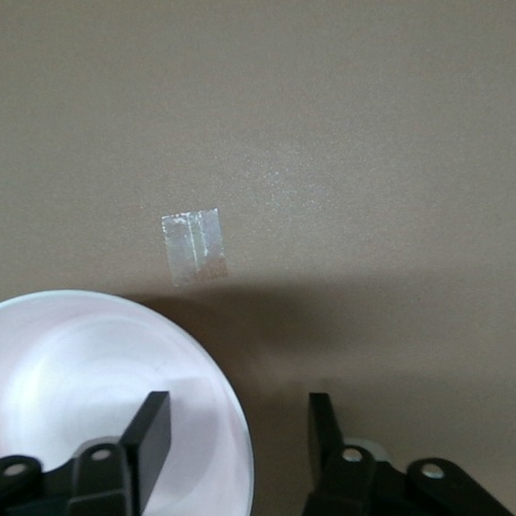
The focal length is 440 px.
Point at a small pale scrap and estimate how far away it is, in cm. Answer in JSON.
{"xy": [192, 235], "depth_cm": 18.5}
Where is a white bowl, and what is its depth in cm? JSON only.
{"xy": [50, 371], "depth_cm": 18.2}
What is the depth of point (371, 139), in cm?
18.6
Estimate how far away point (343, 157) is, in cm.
18.5
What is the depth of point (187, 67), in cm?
18.6
